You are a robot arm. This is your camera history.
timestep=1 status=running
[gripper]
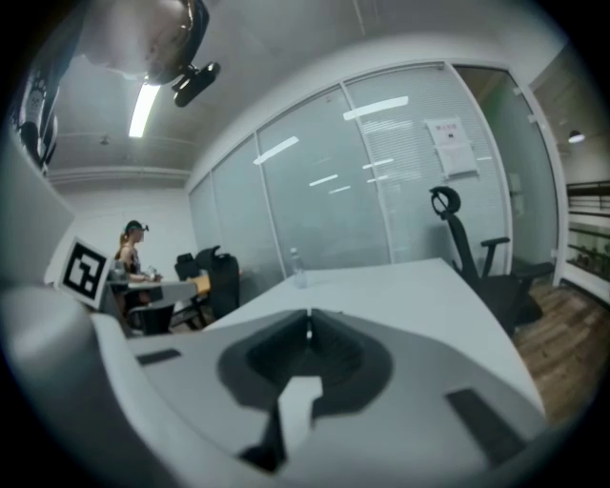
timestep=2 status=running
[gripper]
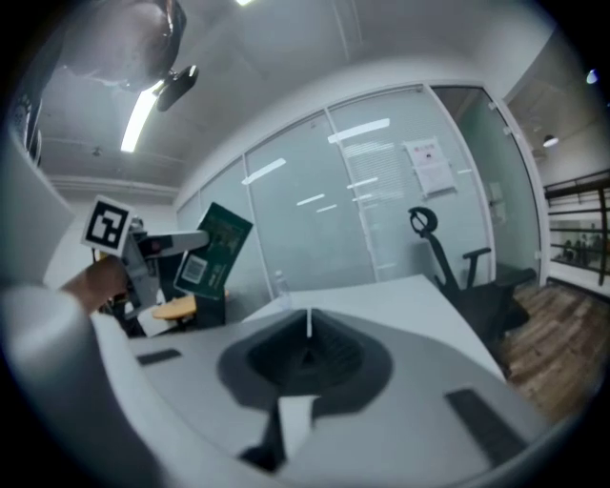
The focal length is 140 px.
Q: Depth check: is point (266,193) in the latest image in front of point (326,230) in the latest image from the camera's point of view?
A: No
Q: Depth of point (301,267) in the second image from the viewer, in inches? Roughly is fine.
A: 54
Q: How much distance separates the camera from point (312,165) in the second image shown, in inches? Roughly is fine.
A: 49
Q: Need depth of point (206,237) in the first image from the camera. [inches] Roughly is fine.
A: 92
